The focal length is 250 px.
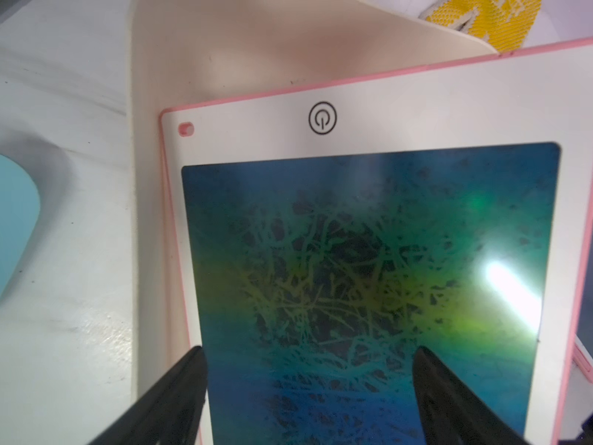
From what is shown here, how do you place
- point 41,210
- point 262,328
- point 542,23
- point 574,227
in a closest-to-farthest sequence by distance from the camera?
point 574,227 → point 262,328 → point 41,210 → point 542,23

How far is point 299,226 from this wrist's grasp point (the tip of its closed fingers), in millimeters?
53

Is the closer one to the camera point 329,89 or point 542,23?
point 329,89

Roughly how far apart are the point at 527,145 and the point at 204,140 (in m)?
0.136

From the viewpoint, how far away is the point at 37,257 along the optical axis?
16.0 centimetres

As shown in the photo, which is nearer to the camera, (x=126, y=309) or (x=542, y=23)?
(x=126, y=309)

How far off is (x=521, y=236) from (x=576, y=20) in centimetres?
45.8

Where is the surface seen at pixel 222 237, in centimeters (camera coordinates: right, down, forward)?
(-3.7, 0.7, 13.0)

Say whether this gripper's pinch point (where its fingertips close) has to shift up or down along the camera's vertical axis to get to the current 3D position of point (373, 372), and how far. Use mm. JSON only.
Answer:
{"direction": "down", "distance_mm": 21}

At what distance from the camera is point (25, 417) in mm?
161

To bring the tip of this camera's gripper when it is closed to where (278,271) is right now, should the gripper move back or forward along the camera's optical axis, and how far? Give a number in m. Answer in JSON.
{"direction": "forward", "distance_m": 0.029}

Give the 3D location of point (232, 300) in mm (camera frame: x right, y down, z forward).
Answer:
(-33, 38, 134)

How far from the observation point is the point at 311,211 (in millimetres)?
116

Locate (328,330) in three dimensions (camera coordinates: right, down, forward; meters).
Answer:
(0.017, 0.051, 0.125)

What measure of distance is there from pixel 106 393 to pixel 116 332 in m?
0.037

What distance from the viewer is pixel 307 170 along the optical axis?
0.371ft

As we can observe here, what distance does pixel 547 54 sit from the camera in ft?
0.254

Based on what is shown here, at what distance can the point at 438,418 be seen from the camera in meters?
0.077

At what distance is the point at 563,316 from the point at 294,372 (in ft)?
0.406

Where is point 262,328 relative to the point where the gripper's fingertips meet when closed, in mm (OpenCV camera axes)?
(-25, 3, 37)

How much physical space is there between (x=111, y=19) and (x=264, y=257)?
17.6cm

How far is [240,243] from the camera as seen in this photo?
128mm

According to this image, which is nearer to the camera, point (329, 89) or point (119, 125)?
point (329, 89)

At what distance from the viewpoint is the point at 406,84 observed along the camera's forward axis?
0.310 feet

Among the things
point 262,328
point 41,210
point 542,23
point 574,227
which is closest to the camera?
point 574,227

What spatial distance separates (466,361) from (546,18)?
441 millimetres

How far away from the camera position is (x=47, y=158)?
6.31 inches
